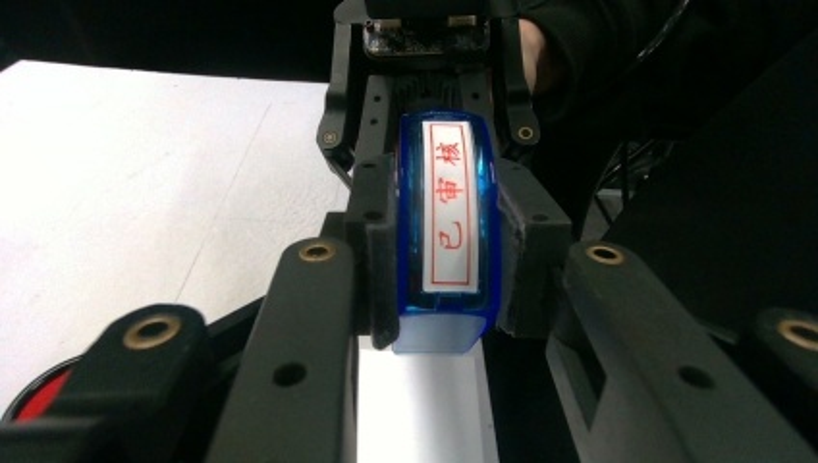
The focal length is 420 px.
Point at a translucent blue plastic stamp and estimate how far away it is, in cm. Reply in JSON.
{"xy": [446, 186], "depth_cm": 10.3}
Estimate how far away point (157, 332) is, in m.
0.06
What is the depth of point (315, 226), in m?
0.33
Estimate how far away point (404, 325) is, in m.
0.10
